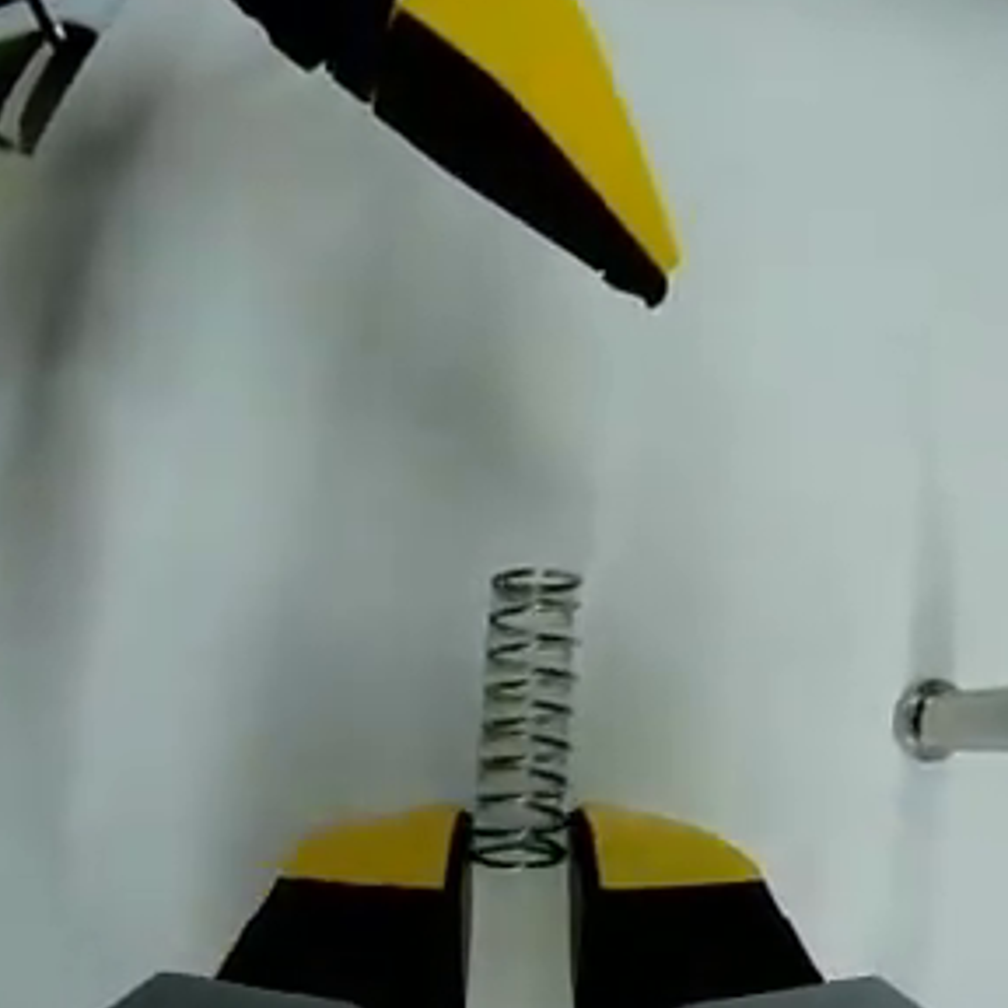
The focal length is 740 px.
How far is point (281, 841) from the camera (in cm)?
11.9
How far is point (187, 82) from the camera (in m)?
0.174
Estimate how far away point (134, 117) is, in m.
0.171
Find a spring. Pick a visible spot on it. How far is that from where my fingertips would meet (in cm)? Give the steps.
Where the fingertips would meet: pixel (517, 828), depth ~ 12.5 cm
Spring: pixel (537, 680), depth ~ 12.5 cm
Ahead = object depth - fingertip depth = 12.5 - 12.5 = 0.0 cm
Right of the fingertips ~ 0.3 cm
Down from the fingertips ~ -2.9 cm
Straight-line distance = sqrt(ahead**2 + right**2 + down**2) = sqrt(0.0**2 + 0.3**2 + (-2.9)**2) = 2.9 cm
